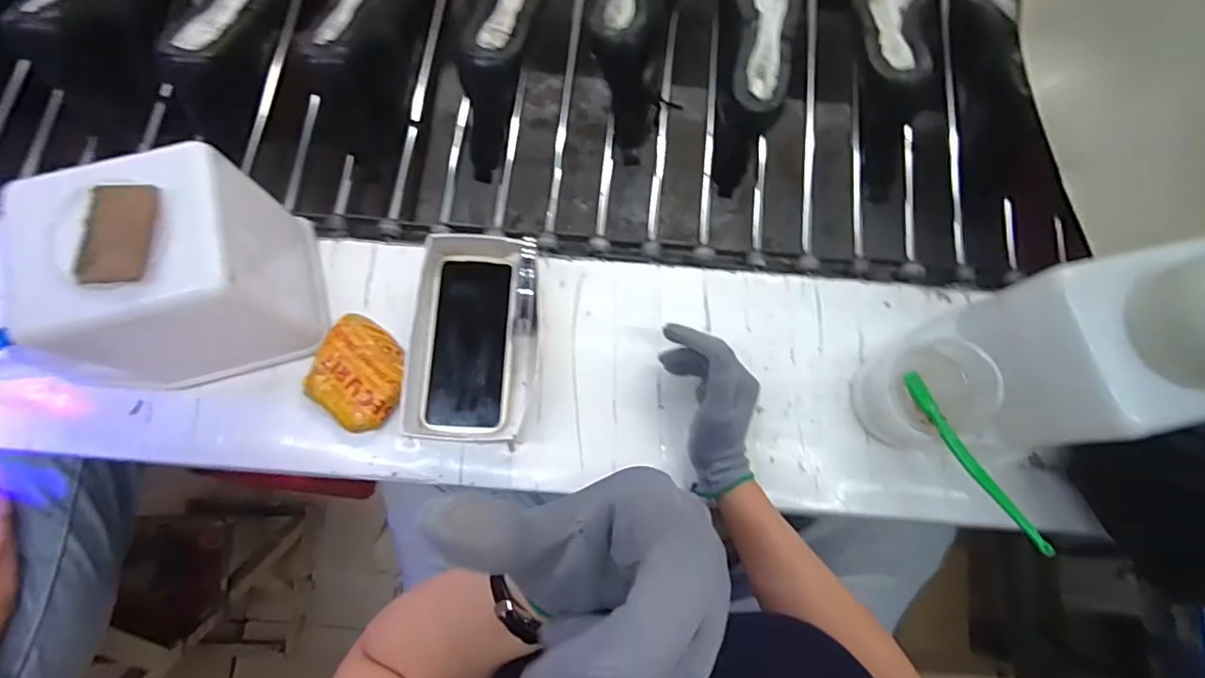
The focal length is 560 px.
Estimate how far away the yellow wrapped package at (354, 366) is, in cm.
52.8
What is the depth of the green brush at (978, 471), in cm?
45.7
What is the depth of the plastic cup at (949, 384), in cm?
50.6
